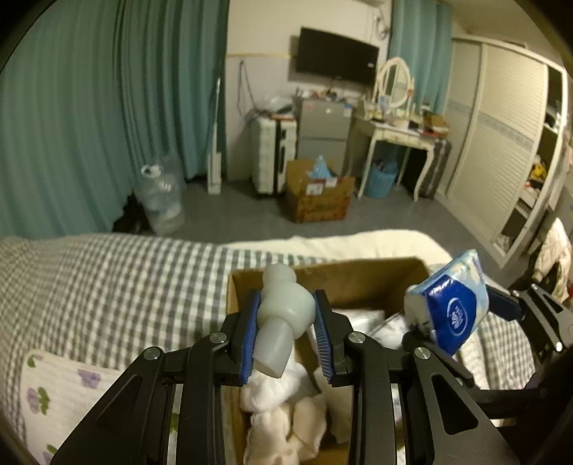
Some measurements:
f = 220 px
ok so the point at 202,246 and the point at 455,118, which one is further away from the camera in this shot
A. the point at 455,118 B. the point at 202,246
A.
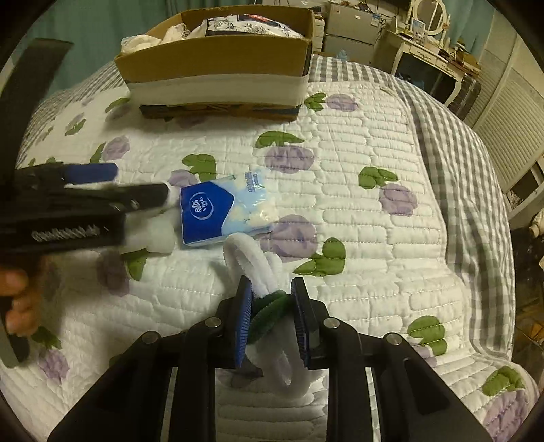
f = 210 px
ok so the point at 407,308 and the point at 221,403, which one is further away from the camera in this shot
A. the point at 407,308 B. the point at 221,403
A.
